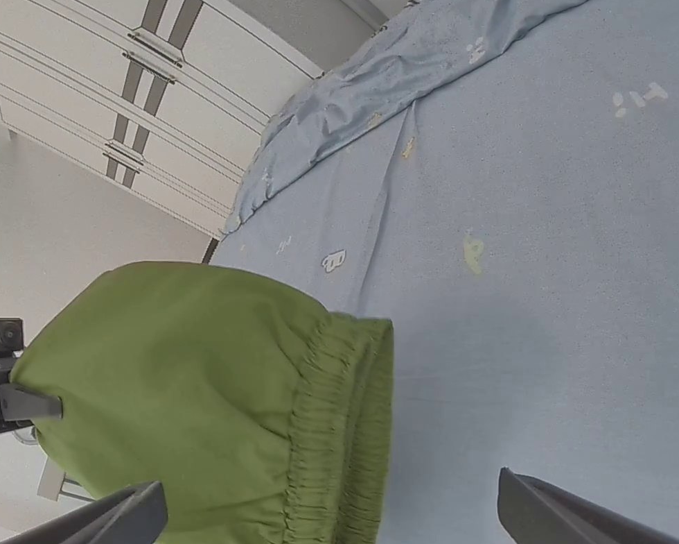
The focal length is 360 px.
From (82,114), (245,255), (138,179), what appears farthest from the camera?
(138,179)

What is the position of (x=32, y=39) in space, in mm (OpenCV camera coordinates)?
(-1321, -1065, 1116)

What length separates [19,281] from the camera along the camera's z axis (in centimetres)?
234.2

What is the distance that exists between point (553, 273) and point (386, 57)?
1.690 feet

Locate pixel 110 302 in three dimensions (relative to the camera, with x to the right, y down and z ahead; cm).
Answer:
(-16.0, 1.8, 22.2)

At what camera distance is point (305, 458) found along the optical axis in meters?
0.173

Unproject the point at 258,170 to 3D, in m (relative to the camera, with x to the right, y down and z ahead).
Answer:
(-0.237, -0.301, 1.031)

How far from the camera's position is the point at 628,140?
0.236 m

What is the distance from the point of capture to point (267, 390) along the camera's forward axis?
184 millimetres

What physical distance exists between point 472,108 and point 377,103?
24.2 centimetres

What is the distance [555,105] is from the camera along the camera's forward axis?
317mm

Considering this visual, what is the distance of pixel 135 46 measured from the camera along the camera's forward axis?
1.161m

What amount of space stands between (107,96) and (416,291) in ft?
5.839

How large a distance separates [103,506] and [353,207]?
51.9cm

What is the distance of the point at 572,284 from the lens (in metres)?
0.228

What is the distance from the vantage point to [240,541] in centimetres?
16.6

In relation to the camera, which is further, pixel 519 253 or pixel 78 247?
pixel 78 247

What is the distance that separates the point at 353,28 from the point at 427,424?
5.068 ft

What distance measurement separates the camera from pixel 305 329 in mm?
198

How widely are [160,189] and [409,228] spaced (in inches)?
81.74

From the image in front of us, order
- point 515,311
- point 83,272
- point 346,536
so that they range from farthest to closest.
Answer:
point 83,272 > point 515,311 > point 346,536

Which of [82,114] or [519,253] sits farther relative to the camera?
[82,114]
